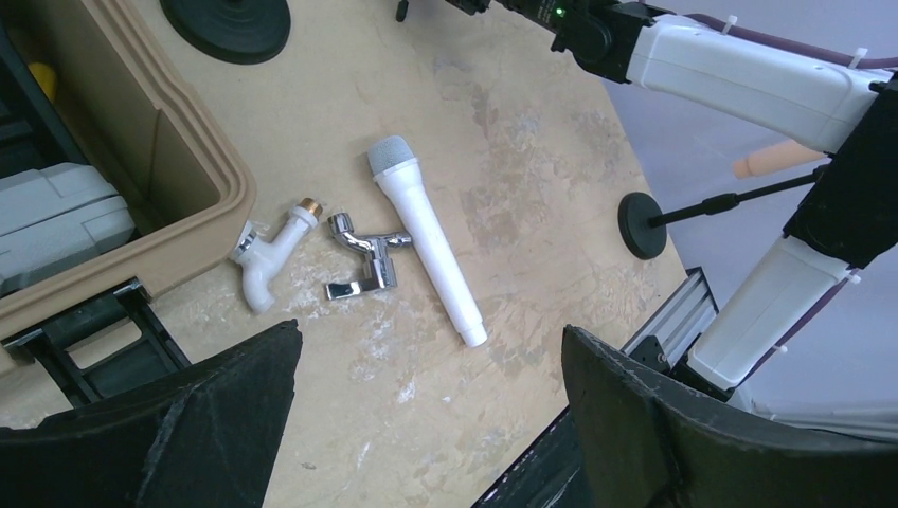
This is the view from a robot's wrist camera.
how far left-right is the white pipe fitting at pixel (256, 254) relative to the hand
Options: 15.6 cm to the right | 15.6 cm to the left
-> 15.6 cm to the left
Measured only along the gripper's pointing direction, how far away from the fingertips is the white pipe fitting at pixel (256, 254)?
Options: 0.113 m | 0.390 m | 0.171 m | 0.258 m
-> 0.171 m
